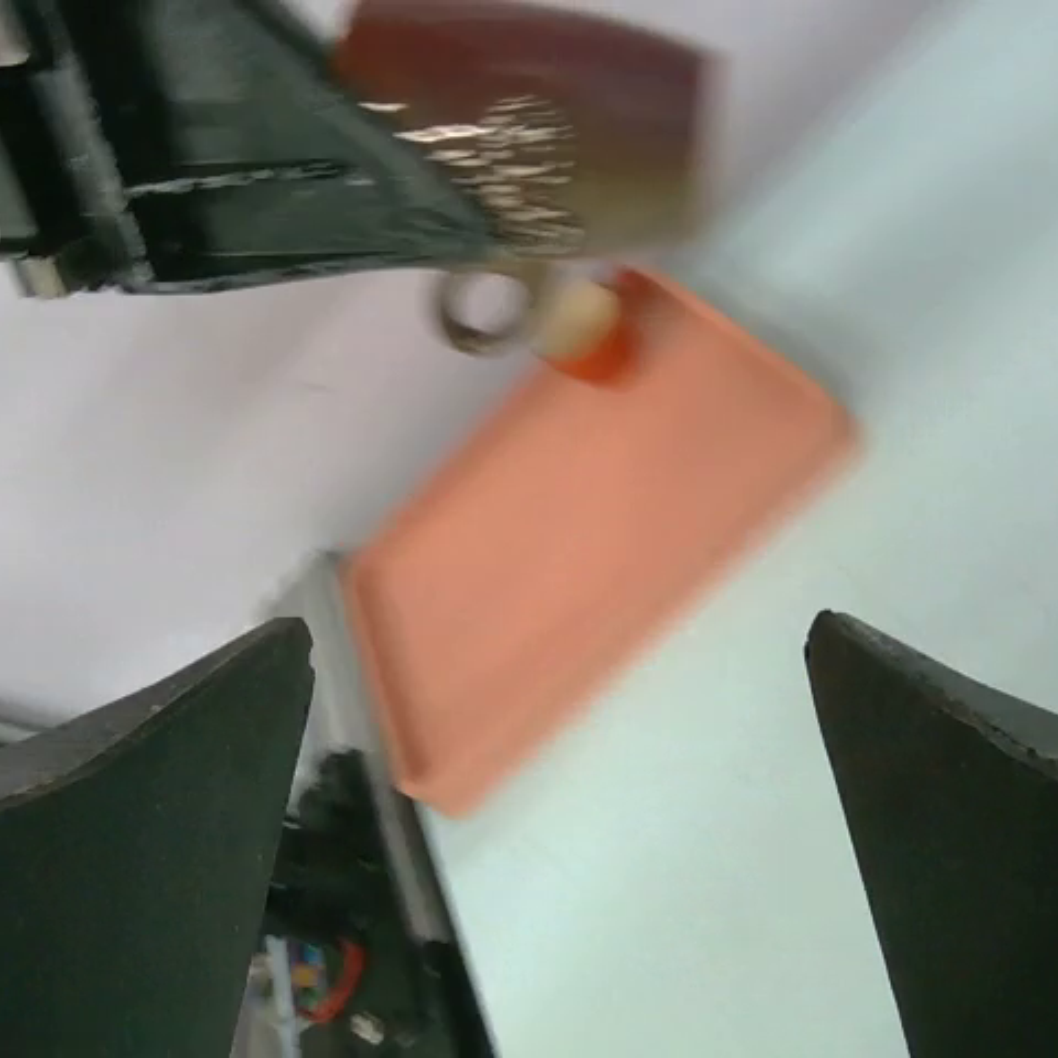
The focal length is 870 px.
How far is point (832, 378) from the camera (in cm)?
50.7
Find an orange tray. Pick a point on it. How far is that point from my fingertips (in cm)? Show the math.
Where the fingertips would meet: pixel (558, 632), depth ≈ 14.9 cm
Orange tray: pixel (578, 523), depth ≈ 56.4 cm
Forward = object depth - fingertip depth = 56.4 - 14.9 = 41.5 cm
Right of the fingertips ≈ 1.0 cm
Down from the fingertips ≈ -2.4 cm
Straight-line distance = √(forward² + right² + down²) = √(41.5² + 1.0² + (-2.4)²) = 41.6 cm
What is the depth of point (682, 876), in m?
0.430
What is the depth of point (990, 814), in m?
0.086
